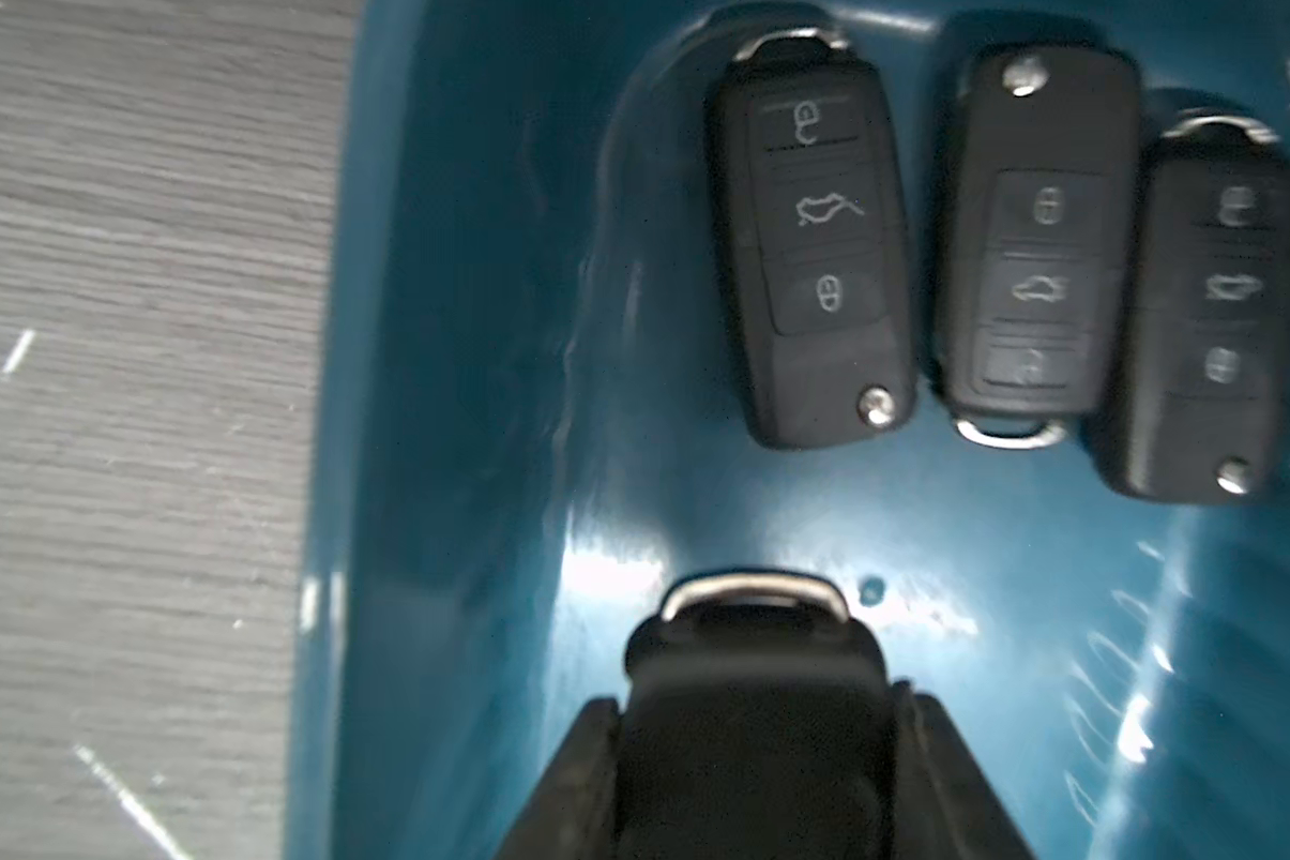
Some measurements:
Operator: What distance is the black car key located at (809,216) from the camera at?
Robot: 11.4 cm
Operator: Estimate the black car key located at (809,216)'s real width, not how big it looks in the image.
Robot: 3.0 cm
